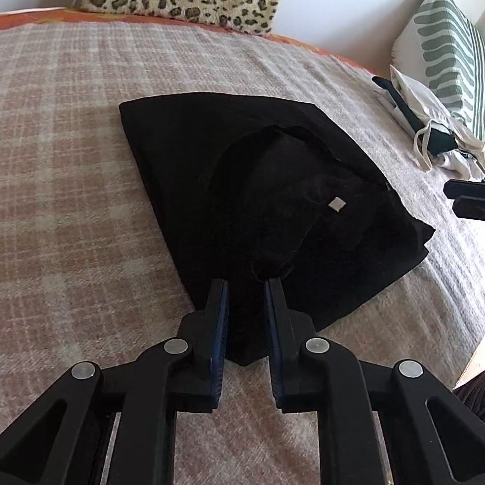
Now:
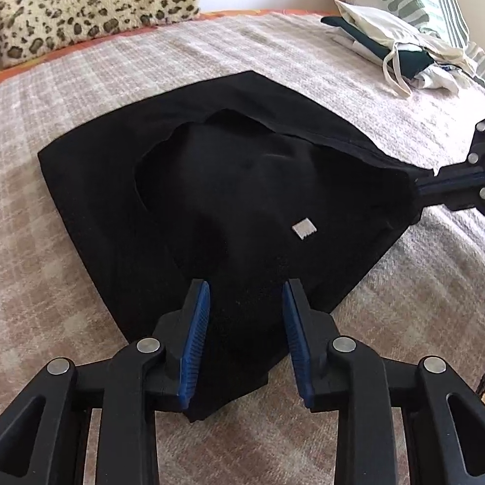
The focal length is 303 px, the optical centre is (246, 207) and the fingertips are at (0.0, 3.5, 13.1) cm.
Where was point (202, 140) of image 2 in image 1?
[287, 144]
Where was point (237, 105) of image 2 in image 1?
[308, 128]
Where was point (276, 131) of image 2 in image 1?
[337, 160]
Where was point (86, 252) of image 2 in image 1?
[160, 207]
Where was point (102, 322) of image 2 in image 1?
[165, 272]
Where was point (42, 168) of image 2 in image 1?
[122, 118]
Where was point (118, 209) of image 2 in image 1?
[203, 181]
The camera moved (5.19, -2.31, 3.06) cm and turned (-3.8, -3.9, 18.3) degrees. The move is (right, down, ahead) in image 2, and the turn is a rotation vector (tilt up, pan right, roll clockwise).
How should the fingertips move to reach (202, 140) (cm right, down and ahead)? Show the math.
Match in image 1: (287, 144)
Lens distortion: small
With the camera's turn undone = (287, 144) rotated by (3.8, 3.9, -18.3) degrees = (283, 109)
Parallax in x = 283 - 202 = 81 px
Pixels from centre = 283 - 246 = 37 px
Depth = (focal length × move right - pixels from centre × move ahead) / parallax = (303 × 5.19 - 37 × 3.06) / 81 = (1572.57 - 113.22) / 81 = 1459.35 / 81 = 18.0 cm
Right of the camera = (x - centre x) × depth / focal length = (202 - 246) × 18.0 / 303 = -2.6 cm
Down from the camera = (y - centre y) × depth / focal length = (140 - 207) × 18.0 / 303 = -4.0 cm
Offset = (right, down, depth) - fingertips = (-2.6, -4.0, 18.0) - (0.0, 3.5, 13.1) = (-2.6, -7.5, 4.9) cm
Between the fingers? no
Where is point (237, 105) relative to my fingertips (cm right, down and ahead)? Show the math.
Match in image 1: (308, 128)
Lens distortion: small
With the camera's turn undone = (308, 128) rotated by (3.8, 3.9, -18.3) degrees = (299, 86)
Parallax in x = 299 - 237 = 62 px
Pixels from centre = 299 - 246 = 53 px
Depth = (focal length × move right - pixels from centre × move ahead) / parallax = (303 × 5.19 - 53 × 3.06) / 62 = (1572.57 - 162.18) / 62 = 1410.39 / 62 = 22.7 cm
Right of the camera ≈ -0.6 cm
Down from the camera ≈ -7.9 cm
Offset = (right, down, depth) - fingertips = (-0.6, -7.9, 22.7) - (0.0, 3.5, 13.1) = (-0.6, -11.4, 9.6) cm
Between the fingers? no
